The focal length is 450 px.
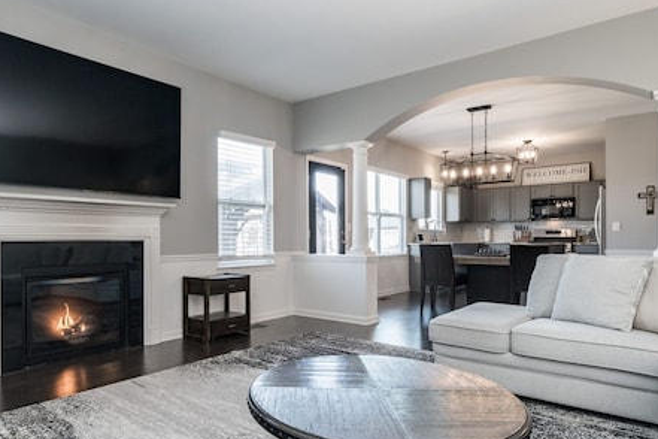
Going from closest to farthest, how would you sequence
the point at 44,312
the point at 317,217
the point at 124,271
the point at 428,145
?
1. the point at 44,312
2. the point at 124,271
3. the point at 317,217
4. the point at 428,145

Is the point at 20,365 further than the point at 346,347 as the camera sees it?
No

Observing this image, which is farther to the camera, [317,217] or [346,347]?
[317,217]

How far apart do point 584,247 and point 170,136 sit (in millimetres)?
6373

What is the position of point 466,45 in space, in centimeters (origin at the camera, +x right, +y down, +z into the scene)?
(121, -156, 440)

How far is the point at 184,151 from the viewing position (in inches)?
179

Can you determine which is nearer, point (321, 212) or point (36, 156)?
point (36, 156)

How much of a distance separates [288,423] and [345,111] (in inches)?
180

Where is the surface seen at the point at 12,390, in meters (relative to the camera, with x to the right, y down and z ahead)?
(-2.08, 1.12, 2.70)

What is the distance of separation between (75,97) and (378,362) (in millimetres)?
3166

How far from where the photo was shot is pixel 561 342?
2774mm

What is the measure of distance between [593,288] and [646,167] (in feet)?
15.3

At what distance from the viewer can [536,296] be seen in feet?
11.1

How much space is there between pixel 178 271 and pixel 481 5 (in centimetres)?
350

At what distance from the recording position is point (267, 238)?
5.59 m

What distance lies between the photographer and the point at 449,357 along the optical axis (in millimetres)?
3221

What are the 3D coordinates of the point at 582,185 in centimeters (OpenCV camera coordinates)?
(466, -60, 924)

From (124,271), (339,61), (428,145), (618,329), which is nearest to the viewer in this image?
(618,329)

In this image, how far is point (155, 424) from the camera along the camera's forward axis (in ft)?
7.49

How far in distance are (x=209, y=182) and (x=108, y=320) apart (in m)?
1.78

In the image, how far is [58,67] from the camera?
3.44 m

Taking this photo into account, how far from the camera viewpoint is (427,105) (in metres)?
5.03

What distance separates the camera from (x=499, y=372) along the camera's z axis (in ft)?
9.88
